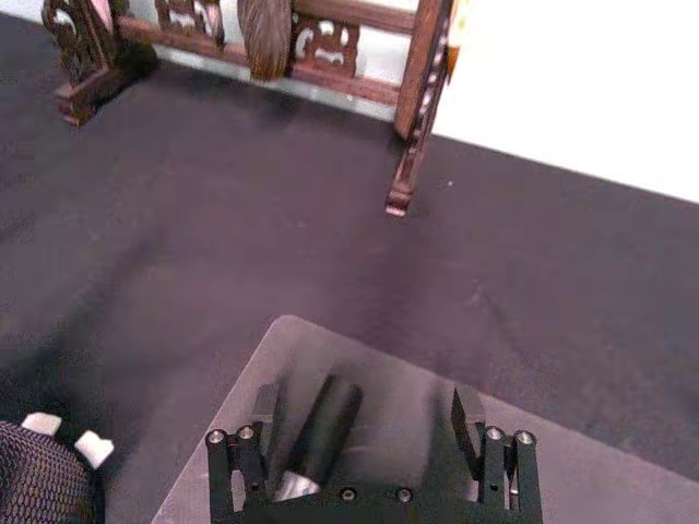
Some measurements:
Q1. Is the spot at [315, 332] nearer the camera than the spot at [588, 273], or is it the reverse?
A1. Should be the spot at [315, 332].

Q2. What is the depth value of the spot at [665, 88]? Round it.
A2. It's about 0.27 m away.

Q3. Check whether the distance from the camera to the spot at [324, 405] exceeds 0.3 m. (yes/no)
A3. no

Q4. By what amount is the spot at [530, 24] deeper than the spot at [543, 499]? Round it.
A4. The gap is 0.08 m.

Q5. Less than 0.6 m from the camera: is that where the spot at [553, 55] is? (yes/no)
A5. yes

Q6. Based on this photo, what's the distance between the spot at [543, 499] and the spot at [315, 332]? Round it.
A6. Roughly 0.13 m.

